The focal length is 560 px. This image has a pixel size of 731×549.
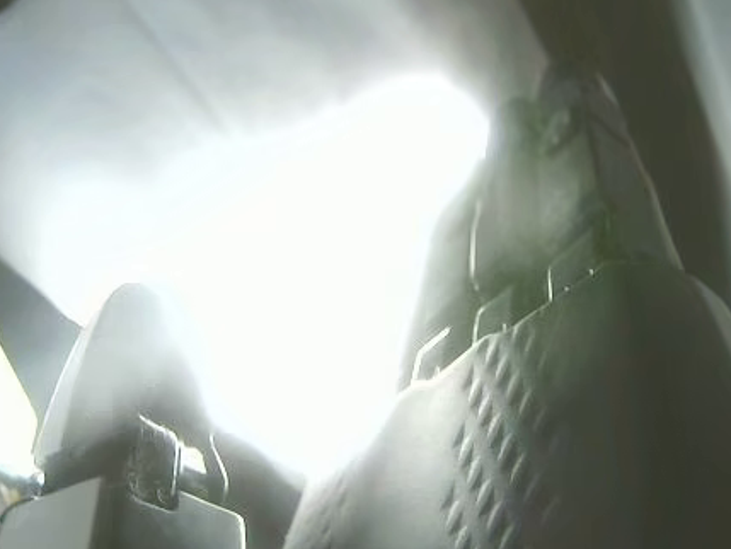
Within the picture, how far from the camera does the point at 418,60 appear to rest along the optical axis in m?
0.325

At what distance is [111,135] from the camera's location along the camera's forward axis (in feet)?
1.382

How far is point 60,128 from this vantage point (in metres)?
0.433

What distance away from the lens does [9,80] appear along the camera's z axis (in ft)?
1.398

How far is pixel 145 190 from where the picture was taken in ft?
1.438

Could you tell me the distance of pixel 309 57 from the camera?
0.343m

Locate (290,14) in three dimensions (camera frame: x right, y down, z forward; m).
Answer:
(-0.043, -0.152, 0.332)

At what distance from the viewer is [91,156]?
43.7cm

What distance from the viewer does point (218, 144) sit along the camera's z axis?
0.397 m

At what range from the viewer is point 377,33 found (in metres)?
0.323

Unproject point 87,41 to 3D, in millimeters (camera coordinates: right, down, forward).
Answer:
(-182, -154, 388)

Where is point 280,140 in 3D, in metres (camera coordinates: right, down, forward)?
(-0.056, -0.089, 0.381)
